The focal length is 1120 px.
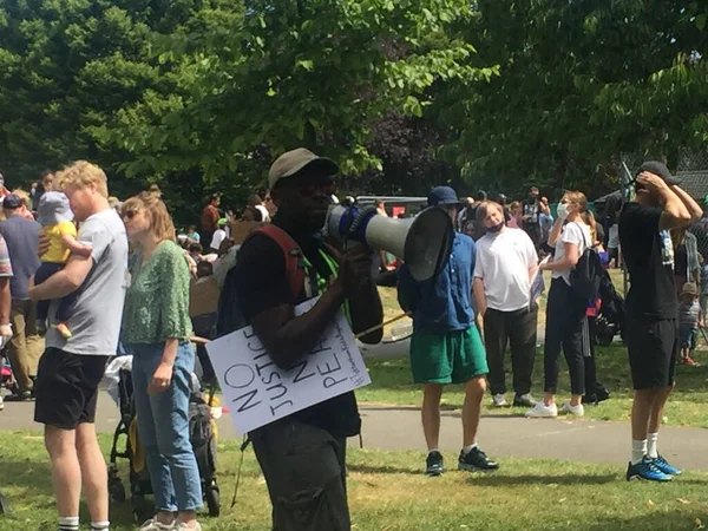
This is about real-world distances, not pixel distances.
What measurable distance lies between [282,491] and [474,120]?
13.8m

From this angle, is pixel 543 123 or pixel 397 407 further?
pixel 543 123

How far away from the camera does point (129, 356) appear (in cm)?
676

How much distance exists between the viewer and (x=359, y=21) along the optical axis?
22.1 feet

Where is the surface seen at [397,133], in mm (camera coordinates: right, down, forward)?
(1394, -4258, 36312)

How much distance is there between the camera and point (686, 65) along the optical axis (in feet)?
40.3

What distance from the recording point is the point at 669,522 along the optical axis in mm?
5973

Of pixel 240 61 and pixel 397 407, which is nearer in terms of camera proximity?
pixel 240 61

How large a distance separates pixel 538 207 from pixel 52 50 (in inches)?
861

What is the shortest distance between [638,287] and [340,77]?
2250 mm

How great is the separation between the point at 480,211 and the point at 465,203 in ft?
19.5

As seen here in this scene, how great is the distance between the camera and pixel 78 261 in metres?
5.36

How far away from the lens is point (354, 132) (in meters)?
7.41

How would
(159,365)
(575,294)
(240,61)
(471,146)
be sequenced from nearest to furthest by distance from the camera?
(159,365) → (240,61) → (575,294) → (471,146)

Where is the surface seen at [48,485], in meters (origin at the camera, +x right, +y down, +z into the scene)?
(-2.02, 1.46, 7.44)

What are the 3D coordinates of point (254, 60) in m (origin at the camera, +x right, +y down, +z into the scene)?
(-0.61, -1.26, 6.90)

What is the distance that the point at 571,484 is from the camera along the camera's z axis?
7.13 m

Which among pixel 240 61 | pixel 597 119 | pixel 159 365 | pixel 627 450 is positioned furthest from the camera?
pixel 597 119

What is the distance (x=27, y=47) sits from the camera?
45.8 metres

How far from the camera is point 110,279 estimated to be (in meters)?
5.52

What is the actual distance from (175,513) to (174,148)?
2457mm

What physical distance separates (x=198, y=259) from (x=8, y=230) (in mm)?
2859
